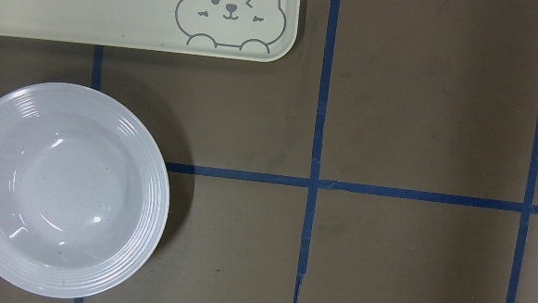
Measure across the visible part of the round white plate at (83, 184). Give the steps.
True span ≈ 21.8 cm
Opposite edges: (82, 86), (82, 296)
Span in pixels = 296 - 86 = 210 px
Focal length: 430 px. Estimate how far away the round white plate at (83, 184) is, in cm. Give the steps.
Distance = focal length * true span / span in pixels = 430 * 21.8 / 210 = 44.6 cm
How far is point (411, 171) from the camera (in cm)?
47.0
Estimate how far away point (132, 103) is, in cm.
46.3
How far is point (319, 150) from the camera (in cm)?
46.8
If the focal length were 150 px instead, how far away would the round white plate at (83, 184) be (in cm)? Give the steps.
Distance = focal length * true span / span in pixels = 150 * 21.8 / 210 = 15.6 cm
